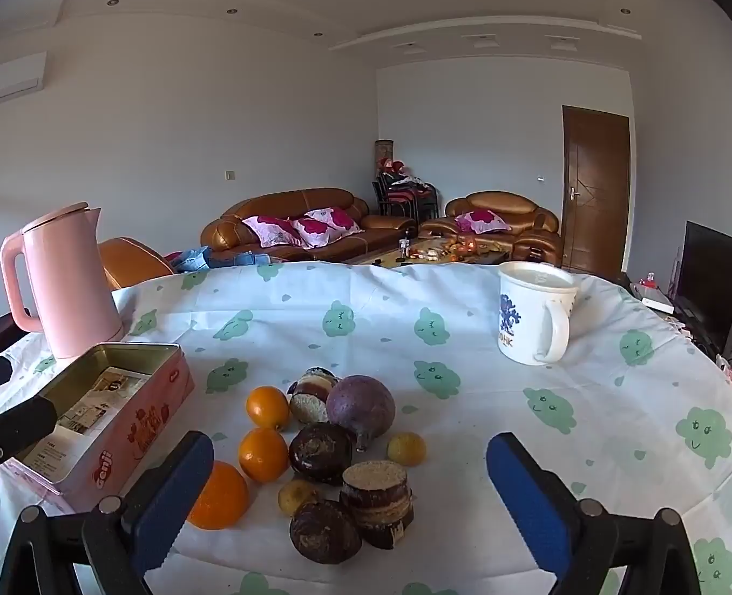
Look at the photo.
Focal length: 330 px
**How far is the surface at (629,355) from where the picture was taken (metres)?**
approximately 0.283 metres

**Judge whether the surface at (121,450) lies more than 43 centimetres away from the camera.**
no

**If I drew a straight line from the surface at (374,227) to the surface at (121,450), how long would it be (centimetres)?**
approximately 346.3 centimetres

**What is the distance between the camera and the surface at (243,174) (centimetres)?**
approximately 285.5 centimetres

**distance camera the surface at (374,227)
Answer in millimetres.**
approximately 3524 millimetres

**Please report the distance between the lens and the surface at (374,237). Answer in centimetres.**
approximately 310.1 centimetres

